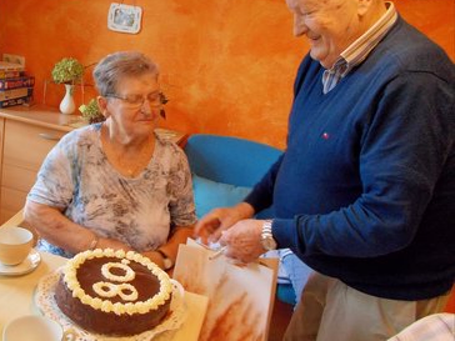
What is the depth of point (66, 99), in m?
2.876
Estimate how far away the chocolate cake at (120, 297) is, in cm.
108.5
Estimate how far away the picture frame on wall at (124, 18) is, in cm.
284.4
